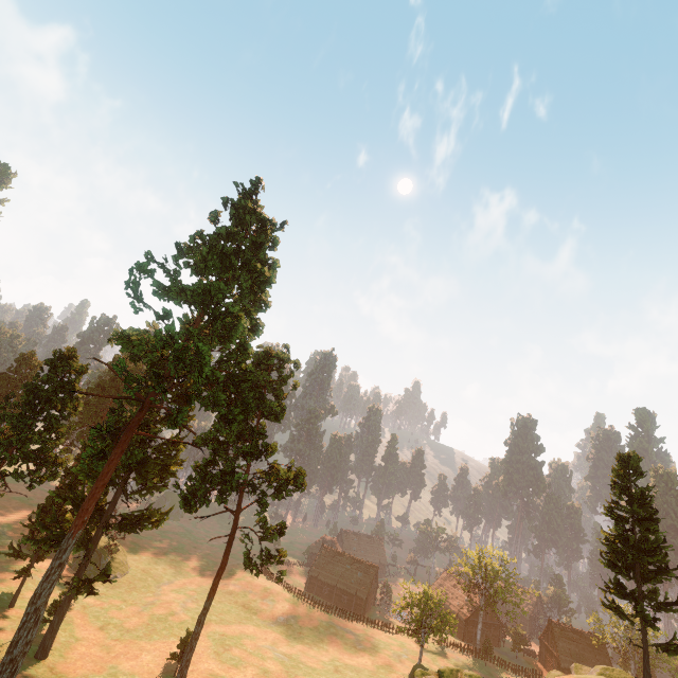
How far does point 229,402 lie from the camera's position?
3253cm

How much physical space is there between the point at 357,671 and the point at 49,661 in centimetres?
3224

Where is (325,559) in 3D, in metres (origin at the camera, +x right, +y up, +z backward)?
(-2.72, -45.41, -69.69)

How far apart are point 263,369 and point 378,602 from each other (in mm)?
65657

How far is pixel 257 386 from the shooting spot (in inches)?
1288

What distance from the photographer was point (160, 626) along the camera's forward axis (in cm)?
3959

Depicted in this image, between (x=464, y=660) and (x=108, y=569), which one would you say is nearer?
(x=108, y=569)

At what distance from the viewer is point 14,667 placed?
20.5 m

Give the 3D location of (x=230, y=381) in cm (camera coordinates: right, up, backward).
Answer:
(-993, -392, -3100)

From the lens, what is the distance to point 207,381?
27484 millimetres

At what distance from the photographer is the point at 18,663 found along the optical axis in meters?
20.7

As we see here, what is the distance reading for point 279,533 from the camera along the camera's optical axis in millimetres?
29781

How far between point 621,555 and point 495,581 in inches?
1549

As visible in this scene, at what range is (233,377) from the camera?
94.7 ft

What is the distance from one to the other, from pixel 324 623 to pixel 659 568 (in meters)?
45.8

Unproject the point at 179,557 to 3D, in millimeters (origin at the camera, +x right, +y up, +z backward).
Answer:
(-28983, -39767, -61625)

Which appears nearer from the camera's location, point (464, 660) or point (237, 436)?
point (237, 436)

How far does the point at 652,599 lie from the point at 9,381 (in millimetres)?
80585

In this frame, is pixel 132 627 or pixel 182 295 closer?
pixel 182 295

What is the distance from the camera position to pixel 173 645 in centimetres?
3662

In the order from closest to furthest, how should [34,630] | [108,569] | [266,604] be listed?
[34,630] < [108,569] < [266,604]

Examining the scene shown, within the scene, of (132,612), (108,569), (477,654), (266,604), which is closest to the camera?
(108,569)

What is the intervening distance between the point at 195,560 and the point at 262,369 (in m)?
51.5
